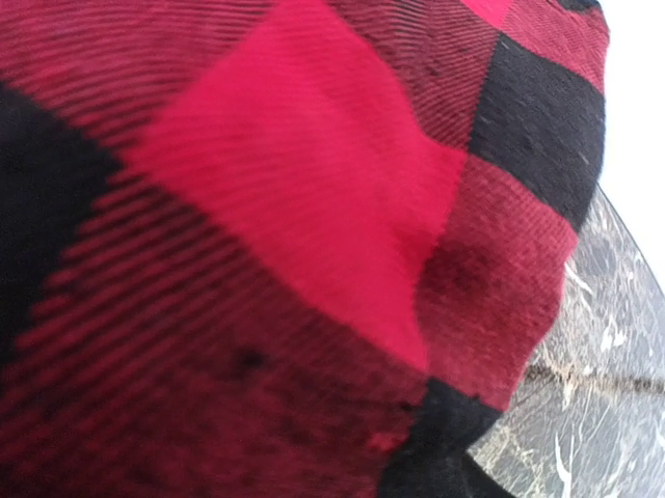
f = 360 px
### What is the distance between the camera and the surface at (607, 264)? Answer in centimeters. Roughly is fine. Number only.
19

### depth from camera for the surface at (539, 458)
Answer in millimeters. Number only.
145

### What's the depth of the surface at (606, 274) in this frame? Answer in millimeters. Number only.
188

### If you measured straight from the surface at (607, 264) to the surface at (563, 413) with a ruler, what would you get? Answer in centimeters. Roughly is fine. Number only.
11

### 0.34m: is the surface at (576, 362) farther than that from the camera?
Nope.

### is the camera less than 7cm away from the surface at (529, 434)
Nope.

